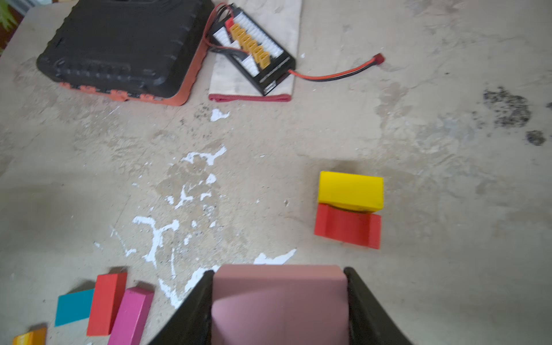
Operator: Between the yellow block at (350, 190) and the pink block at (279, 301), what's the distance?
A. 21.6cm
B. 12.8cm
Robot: B. 12.8cm
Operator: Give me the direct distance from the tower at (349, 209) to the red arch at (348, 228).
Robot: 1.9cm
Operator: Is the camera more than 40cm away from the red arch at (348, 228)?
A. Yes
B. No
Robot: B. No
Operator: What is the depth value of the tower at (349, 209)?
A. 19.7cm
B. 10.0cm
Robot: A. 19.7cm
